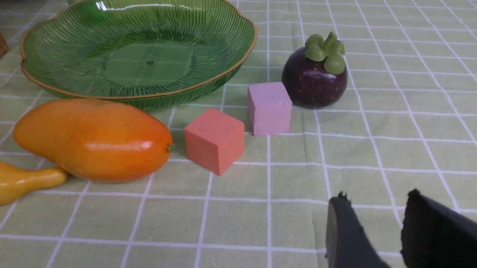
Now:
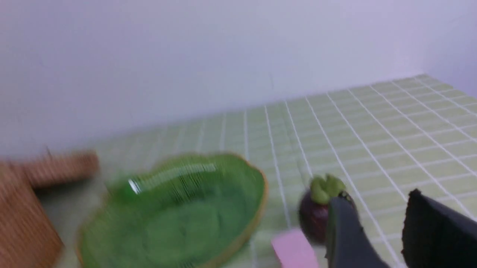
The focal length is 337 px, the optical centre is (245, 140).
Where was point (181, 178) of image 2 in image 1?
[156, 10]
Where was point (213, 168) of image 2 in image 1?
[196, 7]
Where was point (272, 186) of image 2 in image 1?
[258, 44]
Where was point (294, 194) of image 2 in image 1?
[281, 57]
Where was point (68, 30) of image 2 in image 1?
out of view
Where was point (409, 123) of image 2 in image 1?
[421, 16]
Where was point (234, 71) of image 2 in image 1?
out of view
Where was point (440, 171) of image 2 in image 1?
[439, 66]
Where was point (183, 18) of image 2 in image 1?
out of view
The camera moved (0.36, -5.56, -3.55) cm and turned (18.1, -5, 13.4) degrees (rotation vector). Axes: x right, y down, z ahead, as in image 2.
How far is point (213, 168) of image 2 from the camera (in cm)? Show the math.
In image 1: (196, 7)
Lens distortion: small
Corrected for the turn = (196, 7) rotated by (-18.1, 5, -13.4) degrees = (213, 130)
Parallax in y = 130 - 168 = -38 px
Pixels from centre = 130 - 140 = -10 px
Depth = (focal length * move down - pixels from centre * move ahead) / parallax = (337 * (-5.56) - (-10) * (-3.55)) / (-38) = (-1873.72 - 35.5) / (-38) = -1909.22 / (-38) = 50.2 cm
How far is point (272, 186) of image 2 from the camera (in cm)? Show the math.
In image 1: (258, 44)
Lens distortion: small
Corrected for the turn = (258, 44) rotated by (-18.1, 5, -13.4) degrees = (277, 148)
Parallax in y = 148 - 186 = -38 px
Pixels from centre = 148 - 140 = 8 px
Depth = (focal length * move down - pixels from centre * move ahead) / parallax = (337 * (-5.56) - 8 * (-3.55)) / (-38) = (-1873.72 - (-28.4)) / (-38) = -1845.32 / (-38) = 48.6 cm
